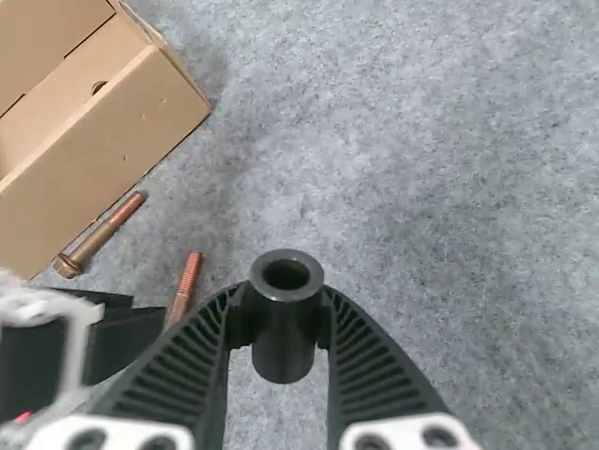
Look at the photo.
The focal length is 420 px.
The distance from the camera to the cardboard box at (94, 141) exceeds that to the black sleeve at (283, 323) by 16 cm.
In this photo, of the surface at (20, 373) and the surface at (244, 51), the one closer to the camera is the surface at (20, 373).
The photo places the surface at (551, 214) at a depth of 21 cm.
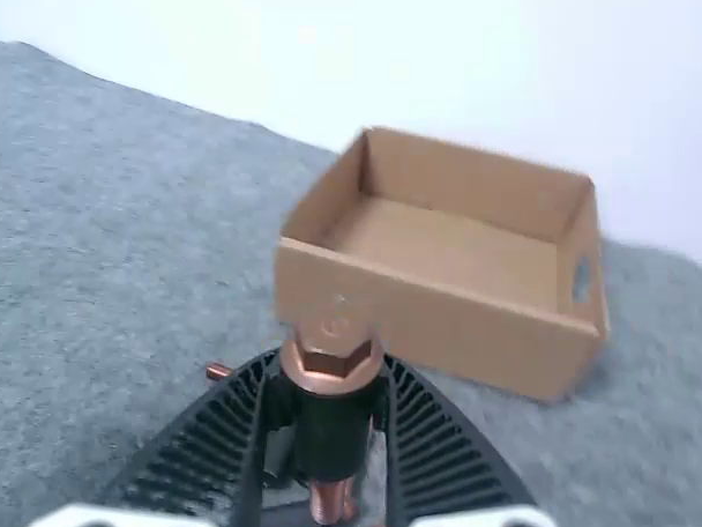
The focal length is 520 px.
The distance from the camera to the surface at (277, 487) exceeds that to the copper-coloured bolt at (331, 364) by 15 cm.
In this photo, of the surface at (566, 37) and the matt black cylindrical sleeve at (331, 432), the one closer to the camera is the matt black cylindrical sleeve at (331, 432).
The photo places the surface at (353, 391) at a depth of 11 cm.
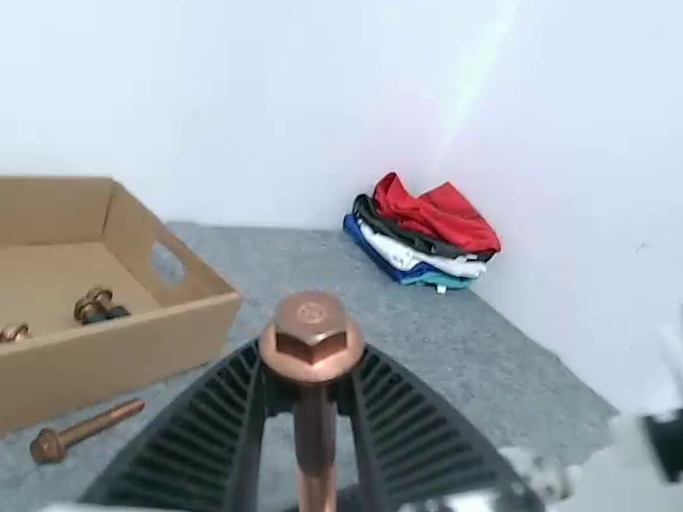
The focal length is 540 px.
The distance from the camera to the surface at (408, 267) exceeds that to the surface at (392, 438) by 61 cm.
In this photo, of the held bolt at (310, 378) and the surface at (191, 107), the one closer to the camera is the held bolt at (310, 378).
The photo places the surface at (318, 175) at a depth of 71 cm.
